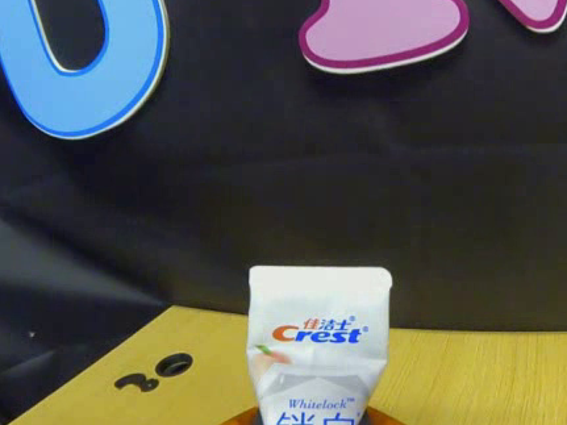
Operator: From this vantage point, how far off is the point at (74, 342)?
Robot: Measured from the camera, the point at (74, 342) is 70.0 centimetres away.
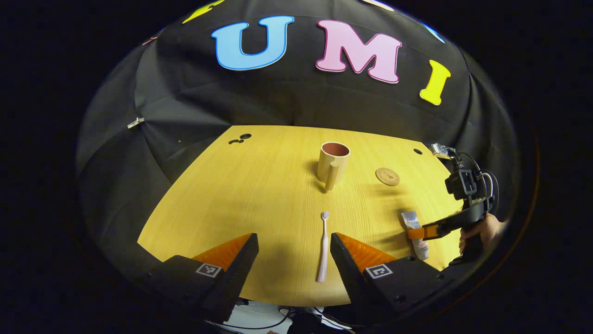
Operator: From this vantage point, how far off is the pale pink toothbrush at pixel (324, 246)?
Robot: Measured from the camera, the pale pink toothbrush at pixel (324, 246) is 24.6 centimetres away.
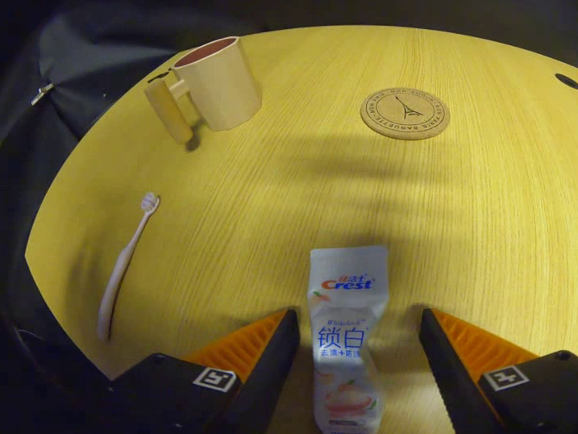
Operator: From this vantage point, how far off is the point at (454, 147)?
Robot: Measured from the camera, the point at (454, 147) is 19.0 centimetres away.
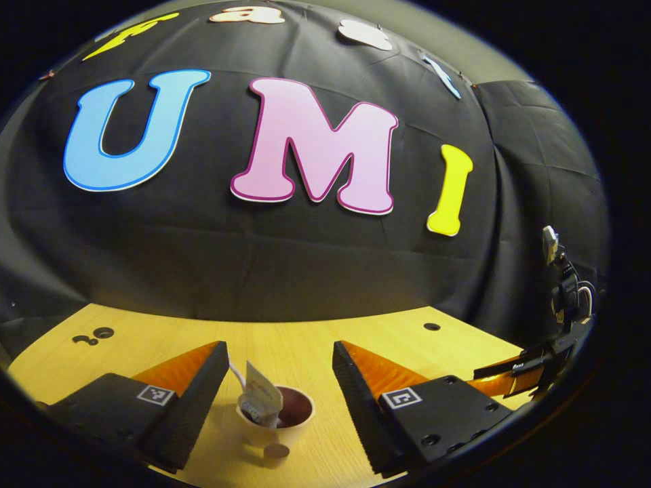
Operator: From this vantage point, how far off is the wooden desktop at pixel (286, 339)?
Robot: Measured from the camera, the wooden desktop at pixel (286, 339) is 41.7 centimetres away.
